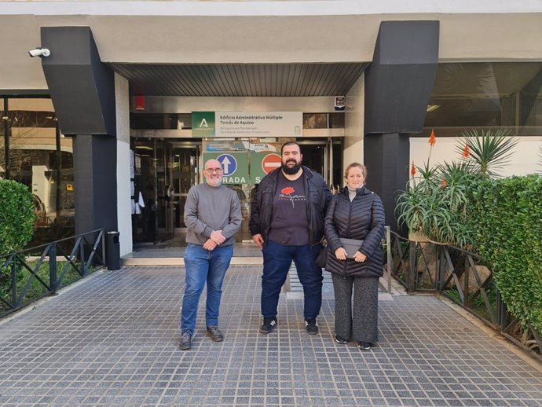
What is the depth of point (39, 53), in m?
6.105
